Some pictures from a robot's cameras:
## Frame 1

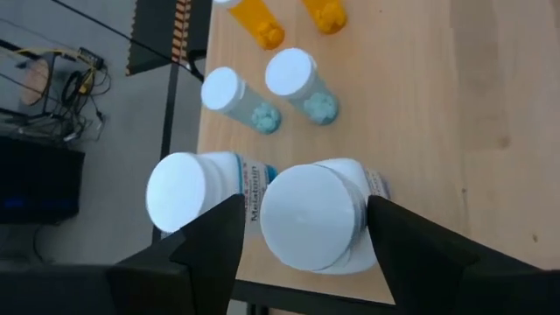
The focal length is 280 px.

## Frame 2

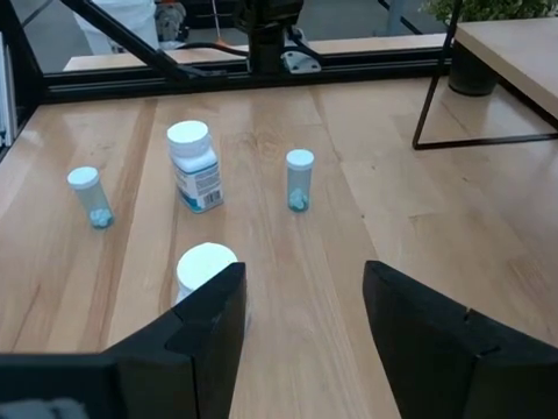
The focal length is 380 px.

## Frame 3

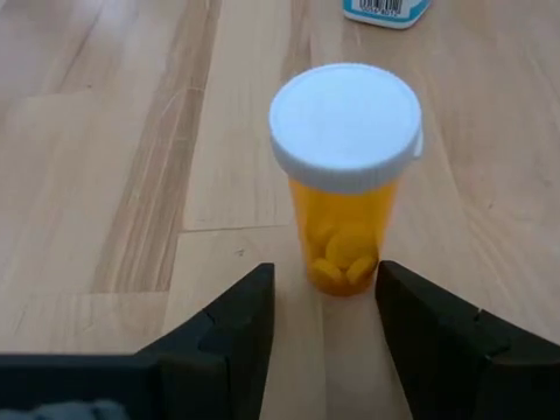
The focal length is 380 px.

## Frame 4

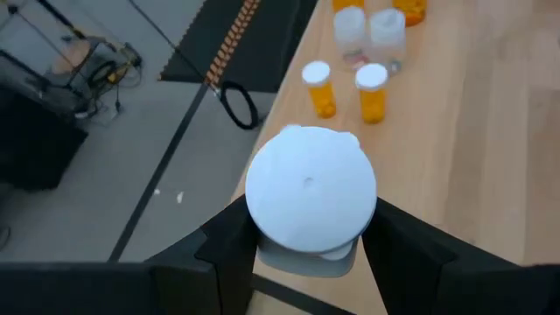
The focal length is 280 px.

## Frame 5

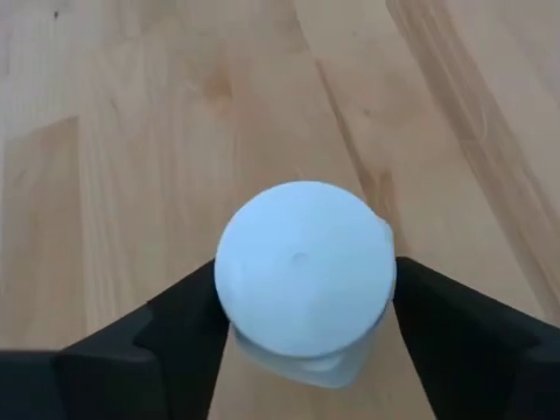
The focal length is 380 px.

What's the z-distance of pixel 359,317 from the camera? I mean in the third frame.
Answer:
10.8 centimetres.
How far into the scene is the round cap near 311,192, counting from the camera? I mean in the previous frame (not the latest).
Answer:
8.1 centimetres.
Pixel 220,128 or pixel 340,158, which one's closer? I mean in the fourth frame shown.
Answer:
Pixel 340,158.
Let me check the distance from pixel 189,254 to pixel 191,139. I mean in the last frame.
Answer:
6.3 centimetres.
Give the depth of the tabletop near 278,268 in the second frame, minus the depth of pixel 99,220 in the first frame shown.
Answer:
-147.4 centimetres.
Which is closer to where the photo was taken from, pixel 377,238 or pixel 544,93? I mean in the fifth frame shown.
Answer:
Pixel 377,238.
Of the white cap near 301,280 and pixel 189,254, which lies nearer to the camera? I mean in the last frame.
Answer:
The white cap near 301,280.
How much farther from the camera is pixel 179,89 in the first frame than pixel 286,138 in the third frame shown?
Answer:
162.8 centimetres.
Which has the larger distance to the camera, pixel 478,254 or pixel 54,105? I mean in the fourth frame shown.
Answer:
Pixel 54,105.
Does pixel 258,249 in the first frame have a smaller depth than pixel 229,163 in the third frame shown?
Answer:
Nope.
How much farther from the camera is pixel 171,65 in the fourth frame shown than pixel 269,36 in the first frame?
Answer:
190.0 centimetres.
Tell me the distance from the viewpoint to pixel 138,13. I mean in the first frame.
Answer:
200.4 centimetres.
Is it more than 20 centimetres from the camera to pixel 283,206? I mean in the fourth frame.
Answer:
Nope.
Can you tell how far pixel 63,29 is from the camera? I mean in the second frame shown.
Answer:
293.5 centimetres.
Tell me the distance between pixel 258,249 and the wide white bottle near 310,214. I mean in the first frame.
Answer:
11.2 centimetres.
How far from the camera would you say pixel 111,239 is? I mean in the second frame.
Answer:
36.7 centimetres.
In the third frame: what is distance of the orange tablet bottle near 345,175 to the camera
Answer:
6.5 centimetres.
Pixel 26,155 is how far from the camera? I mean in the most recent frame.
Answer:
21.8 centimetres.
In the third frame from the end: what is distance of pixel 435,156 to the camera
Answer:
13.4 centimetres.
